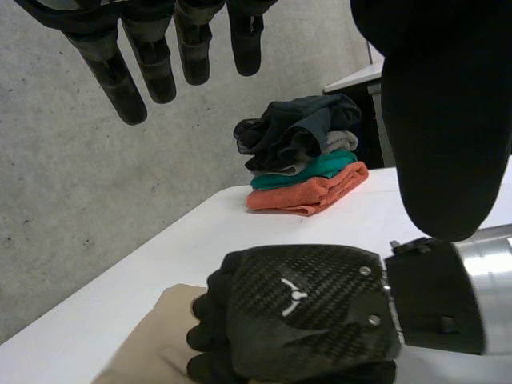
> Edge to edge, how wide is the garment at (294, 127)? Answer in a sentence.
A gripper closing on the garment at (294, 127) needs an opening of about 10.3 cm.
> What's the spatial distance between the garment at (294, 127) and the cloth at (306, 199)? Answer in a sentence.
The garment at (294, 127) and the cloth at (306, 199) are 14.2 cm apart.
> Tell me the actual length of the garment at (294, 127). Answer in a sentence.
The span of the garment at (294, 127) along its longest direction is 25.6 cm.
